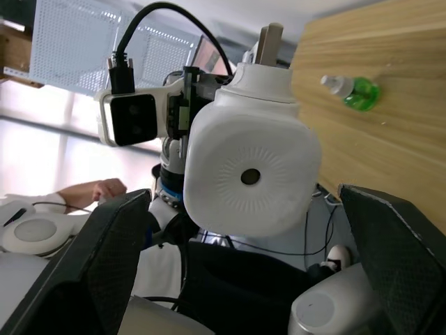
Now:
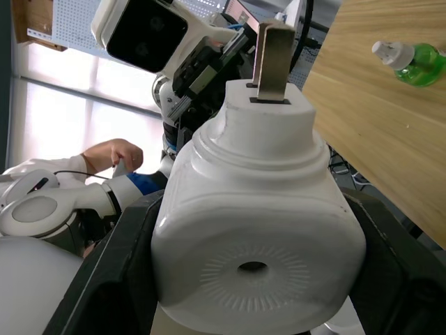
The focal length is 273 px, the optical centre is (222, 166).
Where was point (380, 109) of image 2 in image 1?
[334, 131]
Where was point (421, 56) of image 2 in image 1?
[360, 87]
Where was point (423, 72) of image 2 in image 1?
[363, 99]
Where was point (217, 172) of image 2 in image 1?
moved
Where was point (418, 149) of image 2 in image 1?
[366, 162]
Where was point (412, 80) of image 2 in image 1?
[356, 106]
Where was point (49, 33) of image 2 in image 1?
[27, 71]
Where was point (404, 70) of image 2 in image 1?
[348, 98]
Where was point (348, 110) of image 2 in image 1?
hidden
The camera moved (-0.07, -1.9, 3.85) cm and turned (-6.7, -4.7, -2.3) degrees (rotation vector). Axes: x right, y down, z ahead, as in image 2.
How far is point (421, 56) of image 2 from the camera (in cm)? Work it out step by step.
Same point in image 1: (360, 87)
Lens distortion: too large to triangulate
Estimated depth ~ 30.3 cm
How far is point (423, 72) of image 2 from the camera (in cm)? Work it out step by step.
Same point in image 1: (363, 99)
Lens distortion: too large to triangulate
Estimated depth ~ 30.6 cm
